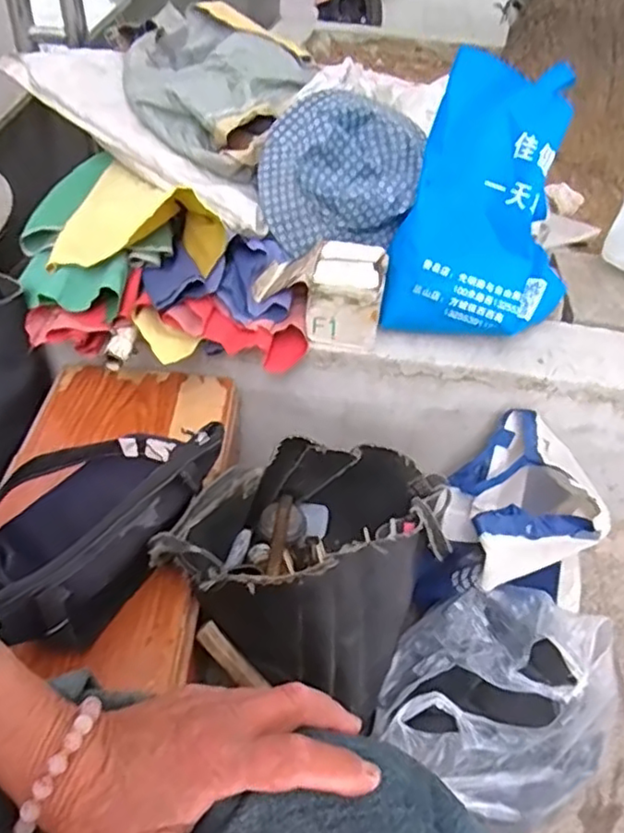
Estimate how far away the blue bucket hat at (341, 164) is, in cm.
95.6
